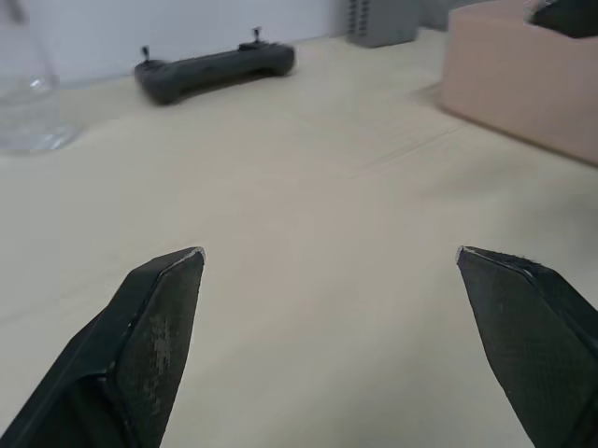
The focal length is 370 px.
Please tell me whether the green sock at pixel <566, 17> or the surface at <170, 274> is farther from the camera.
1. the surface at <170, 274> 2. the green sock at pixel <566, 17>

2

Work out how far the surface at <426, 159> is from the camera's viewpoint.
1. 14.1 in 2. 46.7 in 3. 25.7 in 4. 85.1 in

1

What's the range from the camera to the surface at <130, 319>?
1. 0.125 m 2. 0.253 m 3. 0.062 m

3

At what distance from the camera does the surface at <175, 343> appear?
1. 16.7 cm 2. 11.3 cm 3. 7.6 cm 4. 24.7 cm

3

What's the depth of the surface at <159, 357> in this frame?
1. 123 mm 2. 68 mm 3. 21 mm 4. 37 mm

2

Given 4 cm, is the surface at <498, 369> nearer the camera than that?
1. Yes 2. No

2

